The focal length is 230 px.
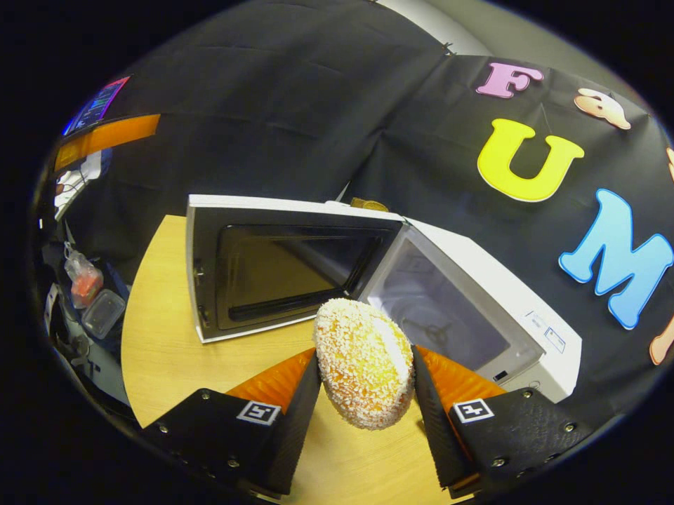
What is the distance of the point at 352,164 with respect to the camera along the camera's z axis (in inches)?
43.79

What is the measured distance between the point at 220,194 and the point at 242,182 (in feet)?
0.428

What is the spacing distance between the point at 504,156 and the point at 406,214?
1.497ft

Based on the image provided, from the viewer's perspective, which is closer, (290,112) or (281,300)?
(281,300)

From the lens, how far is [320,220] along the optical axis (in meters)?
0.270

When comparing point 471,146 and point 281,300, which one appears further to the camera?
point 471,146

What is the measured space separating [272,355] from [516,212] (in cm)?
72.6

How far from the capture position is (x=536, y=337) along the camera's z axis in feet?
0.527

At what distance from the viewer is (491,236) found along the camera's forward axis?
562mm

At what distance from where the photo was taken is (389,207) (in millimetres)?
902

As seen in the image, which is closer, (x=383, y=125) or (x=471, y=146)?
(x=471, y=146)

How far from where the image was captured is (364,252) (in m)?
0.397

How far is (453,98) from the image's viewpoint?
0.684 meters

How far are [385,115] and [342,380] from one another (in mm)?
1300

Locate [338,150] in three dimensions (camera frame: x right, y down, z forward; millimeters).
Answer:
(-5, -621, 1096)

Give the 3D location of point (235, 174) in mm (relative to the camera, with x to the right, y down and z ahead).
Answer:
(-513, -437, 979)

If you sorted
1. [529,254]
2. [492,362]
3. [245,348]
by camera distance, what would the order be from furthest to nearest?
[529,254], [245,348], [492,362]

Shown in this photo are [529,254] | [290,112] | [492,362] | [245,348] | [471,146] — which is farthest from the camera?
[290,112]

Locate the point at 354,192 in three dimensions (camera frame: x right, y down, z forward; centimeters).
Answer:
(7.8, -33.0, 105.0)

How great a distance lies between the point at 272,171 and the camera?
1070 mm

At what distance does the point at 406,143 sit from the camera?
860 mm

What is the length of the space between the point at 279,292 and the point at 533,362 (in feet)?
1.145

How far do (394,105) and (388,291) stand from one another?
3.710ft
